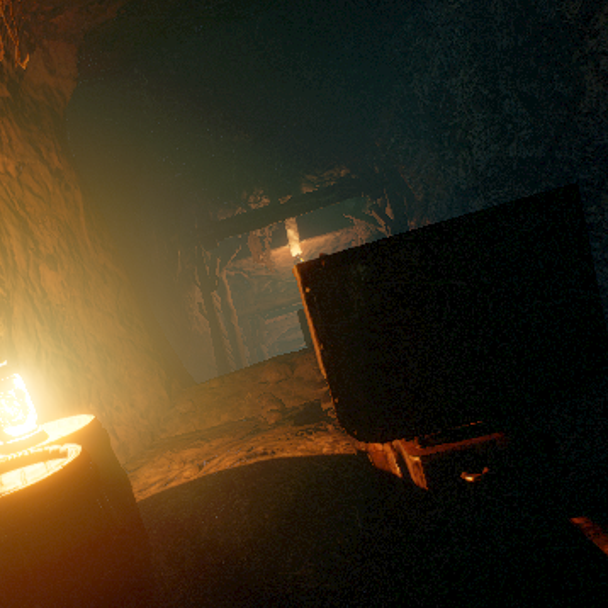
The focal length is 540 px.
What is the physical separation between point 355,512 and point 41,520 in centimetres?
214

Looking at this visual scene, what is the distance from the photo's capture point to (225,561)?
9.82 feet

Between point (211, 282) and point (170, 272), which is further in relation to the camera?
point (211, 282)

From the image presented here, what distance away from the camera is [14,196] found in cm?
476

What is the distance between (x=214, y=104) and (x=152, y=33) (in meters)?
2.38

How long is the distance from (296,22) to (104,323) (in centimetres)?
498

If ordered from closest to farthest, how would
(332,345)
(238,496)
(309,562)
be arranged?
(332,345) → (309,562) → (238,496)

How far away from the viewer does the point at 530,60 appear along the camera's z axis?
20.4 feet

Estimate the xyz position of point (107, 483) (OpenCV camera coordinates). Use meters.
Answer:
(-0.87, 0.80, 2.25)

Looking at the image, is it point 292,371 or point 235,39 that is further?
point 235,39

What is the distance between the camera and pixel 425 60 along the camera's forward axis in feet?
28.8

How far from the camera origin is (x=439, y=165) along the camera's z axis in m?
10.0

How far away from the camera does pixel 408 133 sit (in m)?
10.5

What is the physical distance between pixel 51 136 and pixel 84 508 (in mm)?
5050

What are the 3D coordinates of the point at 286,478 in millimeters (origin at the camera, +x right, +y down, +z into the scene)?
(-136, 1237, 3753)

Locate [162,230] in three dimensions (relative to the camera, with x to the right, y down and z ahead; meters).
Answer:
(-2.78, -1.40, 10.42)

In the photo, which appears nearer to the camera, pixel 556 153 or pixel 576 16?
pixel 576 16

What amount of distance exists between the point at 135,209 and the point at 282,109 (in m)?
2.99

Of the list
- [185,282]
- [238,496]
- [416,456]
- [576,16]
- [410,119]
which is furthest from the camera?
[185,282]

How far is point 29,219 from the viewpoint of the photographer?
4937 millimetres

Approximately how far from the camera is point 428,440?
2.51m

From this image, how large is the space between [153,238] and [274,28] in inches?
159

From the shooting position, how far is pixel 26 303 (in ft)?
15.1
